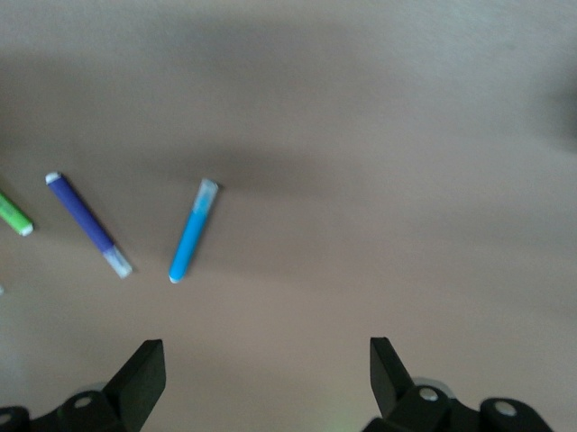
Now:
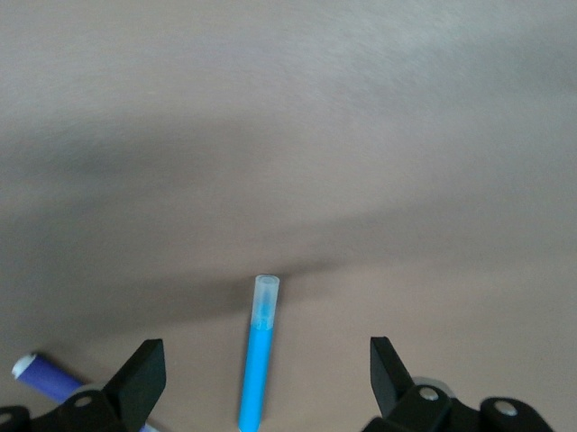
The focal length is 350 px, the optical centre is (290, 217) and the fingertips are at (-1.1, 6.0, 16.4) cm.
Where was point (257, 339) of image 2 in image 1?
[193, 220]
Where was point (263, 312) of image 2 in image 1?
[201, 203]
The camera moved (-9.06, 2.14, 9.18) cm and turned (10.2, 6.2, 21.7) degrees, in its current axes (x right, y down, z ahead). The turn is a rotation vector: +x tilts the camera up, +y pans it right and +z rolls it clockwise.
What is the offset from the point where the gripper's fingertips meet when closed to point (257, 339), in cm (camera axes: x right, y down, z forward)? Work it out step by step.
Match in image 1: (193, 220)
Lens distortion: small
With the camera's turn undone = (193, 220) rotated by (-10.2, -6.2, -21.7) degrees = (169, 329)
Shift in x = 169 - 257 = -88 px
Pixels from centre = 169 - 290 = -121 px
Depth = (focal length × move right - pixels from centre × move ahead) / shift = (350 × (-9.06) - (-121) × 9.18) / (-88) = (-3171 - (-1110.78)) / (-88) = -2060.22 / (-88) = 23.4 cm
Right of the camera = (x - centre x) × depth / focal length = (257 - 290) × 23.4 / 350 = -2.2 cm
Down from the camera = (y - centre y) × depth / focal length = (339 - 217) × 23.4 / 350 = 8.2 cm
Offset = (right, down, depth) - fingertips = (-2.2, 8.2, 23.4) - (-1.1, 6.0, 16.4) = (-1.1, 2.2, 7.0) cm
Between the fingers? no
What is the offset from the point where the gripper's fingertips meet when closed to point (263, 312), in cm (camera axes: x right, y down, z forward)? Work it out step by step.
Match in image 1: (201, 203)
Lens distortion: small
With the camera's turn undone = (201, 203) rotated by (-10.2, -6.2, -21.7) degrees = (171, 308)
Shift in x = 171 - 263 = -92 px
Pixels from centre = 171 - 290 = -119 px
Depth = (focal length × move right - pixels from centre × move ahead) / shift = (350 × (-9.06) - (-119) × 9.18) / (-92) = (-3171 - (-1092.42)) / (-92) = -2078.58 / (-92) = 22.6 cm
Right of the camera = (x - centre x) × depth / focal length = (263 - 290) × 22.6 / 350 = -1.7 cm
Down from the camera = (y - centre y) × depth / focal length = (312 - 217) × 22.6 / 350 = 6.1 cm
Offset = (right, down, depth) - fingertips = (-1.7, 6.1, 22.6) - (-1.1, 6.0, 16.4) = (-0.6, 0.1, 6.2) cm
Between the fingers? no
